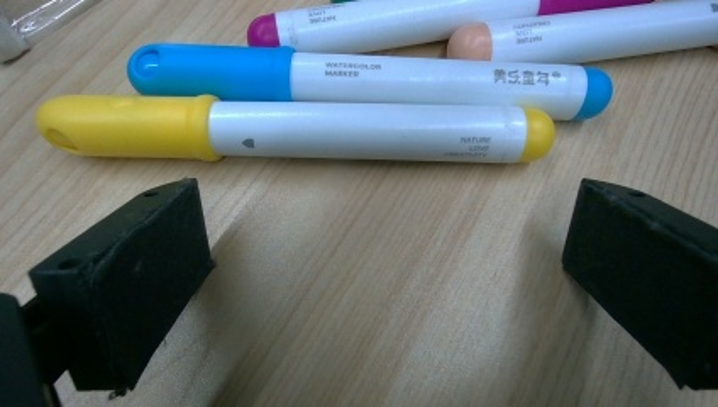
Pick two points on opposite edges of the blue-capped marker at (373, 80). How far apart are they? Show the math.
True span ≈ 13.3 cm
Opposite edges: (129, 66), (609, 95)
Span in pixels = √((609 − 129)² + (95 − 66)²) = 481 px
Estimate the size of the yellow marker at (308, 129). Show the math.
True span ≈ 13.4 cm
Opposite edges: (37, 126), (554, 133)
Span in pixels = √((554 − 37)² + (133 − 126)²) = 517 px
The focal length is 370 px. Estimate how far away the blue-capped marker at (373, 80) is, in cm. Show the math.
Depth = focal length × true span ÷ span in pixels = 370 × 13.3 ÷ 481 = 10.2 cm
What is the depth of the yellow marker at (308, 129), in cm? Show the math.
Depth = focal length × true span ÷ span in pixels = 370 × 13.4 ÷ 517 = 9.6 cm
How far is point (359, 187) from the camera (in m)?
0.10
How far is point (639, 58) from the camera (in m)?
0.12
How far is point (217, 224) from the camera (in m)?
0.10
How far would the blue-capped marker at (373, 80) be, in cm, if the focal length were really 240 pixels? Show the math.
Depth = focal length × true span ÷ span in pixels = 240 × 13.3 ÷ 481 = 6.6 cm
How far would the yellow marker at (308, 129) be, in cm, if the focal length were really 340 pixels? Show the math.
Depth = focal length × true span ÷ span in pixels = 340 × 13.4 ÷ 517 = 8.8 cm
